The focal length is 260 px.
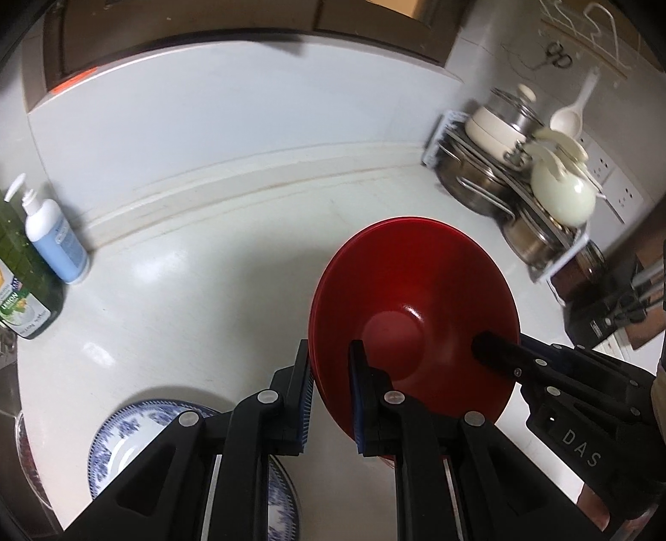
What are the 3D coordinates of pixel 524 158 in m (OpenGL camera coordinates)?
(0.394, 0.235, -0.398)

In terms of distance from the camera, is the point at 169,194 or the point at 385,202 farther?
the point at 385,202

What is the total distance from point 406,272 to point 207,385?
21.9 cm

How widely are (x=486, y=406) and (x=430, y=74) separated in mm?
534

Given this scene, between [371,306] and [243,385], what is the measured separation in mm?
169

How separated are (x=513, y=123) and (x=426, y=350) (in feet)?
1.69

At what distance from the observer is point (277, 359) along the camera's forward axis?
10.26 inches

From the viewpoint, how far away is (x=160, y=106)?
0.22 m

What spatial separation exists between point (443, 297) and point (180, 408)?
0.778 feet

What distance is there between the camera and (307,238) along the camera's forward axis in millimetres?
366

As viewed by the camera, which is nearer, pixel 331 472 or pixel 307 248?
pixel 331 472

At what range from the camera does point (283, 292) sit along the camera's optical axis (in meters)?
0.31

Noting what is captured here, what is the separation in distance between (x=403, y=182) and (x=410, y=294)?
41.8 cm

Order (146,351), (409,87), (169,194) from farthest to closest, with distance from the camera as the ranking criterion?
(409,87) > (169,194) > (146,351)

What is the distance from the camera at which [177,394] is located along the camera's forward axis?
8.34 inches

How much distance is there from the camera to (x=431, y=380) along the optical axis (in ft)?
0.47

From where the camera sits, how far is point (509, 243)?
0.48m

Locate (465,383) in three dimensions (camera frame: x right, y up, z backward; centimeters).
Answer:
(7.7, -6.5, -12.8)

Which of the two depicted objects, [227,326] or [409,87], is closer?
[227,326]

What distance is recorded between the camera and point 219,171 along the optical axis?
342 millimetres

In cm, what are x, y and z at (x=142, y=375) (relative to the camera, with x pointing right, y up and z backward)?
(-20.5, -11.0, -21.1)

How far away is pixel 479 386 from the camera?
120mm

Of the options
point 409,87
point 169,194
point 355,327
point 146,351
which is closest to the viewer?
point 355,327
